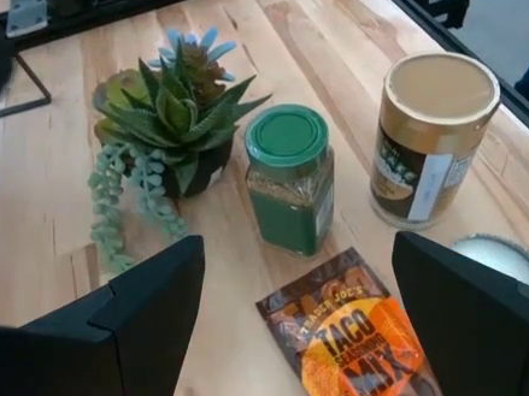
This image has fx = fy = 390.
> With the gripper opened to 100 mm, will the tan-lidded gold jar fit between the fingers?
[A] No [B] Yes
B
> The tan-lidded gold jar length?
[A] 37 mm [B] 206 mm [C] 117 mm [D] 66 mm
C
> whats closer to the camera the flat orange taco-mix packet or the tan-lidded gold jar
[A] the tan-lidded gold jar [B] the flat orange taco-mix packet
A
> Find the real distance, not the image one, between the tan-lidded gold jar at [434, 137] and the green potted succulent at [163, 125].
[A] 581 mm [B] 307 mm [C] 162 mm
C
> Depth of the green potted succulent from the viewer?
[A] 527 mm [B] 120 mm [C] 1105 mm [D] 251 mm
D
